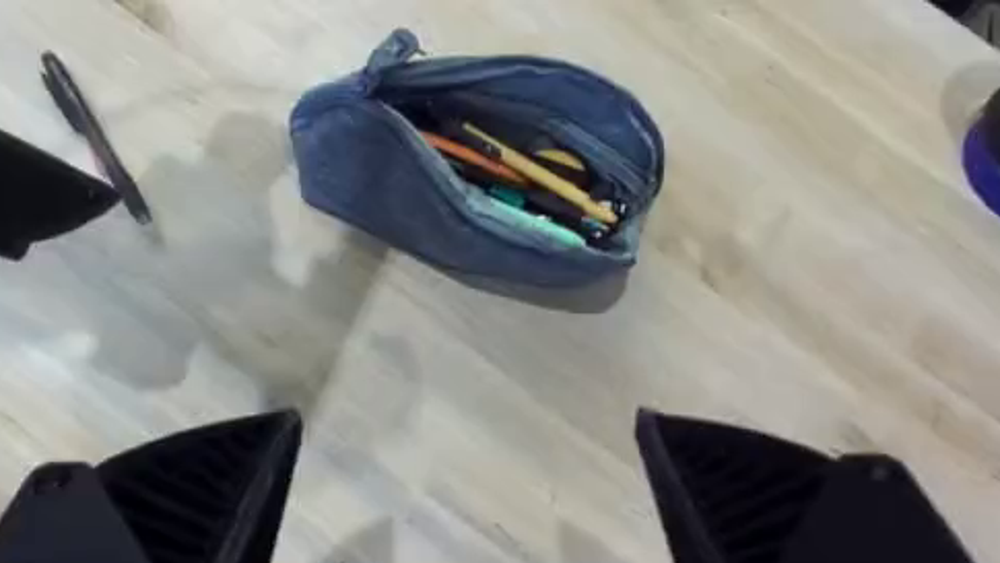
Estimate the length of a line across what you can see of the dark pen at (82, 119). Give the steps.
Actual span ≈ 13.2 cm
Edge pixels: (43, 57), (147, 223)
Span in pixels = sqrt((147 - 43)^2 + (223 - 57)^2) = 196 px
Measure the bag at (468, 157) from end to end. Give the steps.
Actual span ≈ 23.0 cm
Edge pixels: (292, 122), (653, 195)
Span in pixels = sqrt((653 - 292)^2 + (195 - 122)^2) = 368 px
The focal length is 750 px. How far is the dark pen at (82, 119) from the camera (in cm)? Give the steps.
Depth = focal length * actual span / span in pixels = 750 * 13.2 / 196 = 50.5 cm
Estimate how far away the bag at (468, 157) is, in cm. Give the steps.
Depth = focal length * actual span / span in pixels = 750 * 23.0 / 368 = 46.9 cm
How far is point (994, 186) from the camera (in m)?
0.543
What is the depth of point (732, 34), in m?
0.566
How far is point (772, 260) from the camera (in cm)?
52.6
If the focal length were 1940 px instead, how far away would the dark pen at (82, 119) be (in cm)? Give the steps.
Depth = focal length * actual span / span in pixels = 1940 * 13.2 / 196 = 130.7 cm
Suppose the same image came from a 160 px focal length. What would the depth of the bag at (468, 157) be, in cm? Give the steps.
Depth = focal length * actual span / span in pixels = 160 * 23.0 / 368 = 10.0 cm
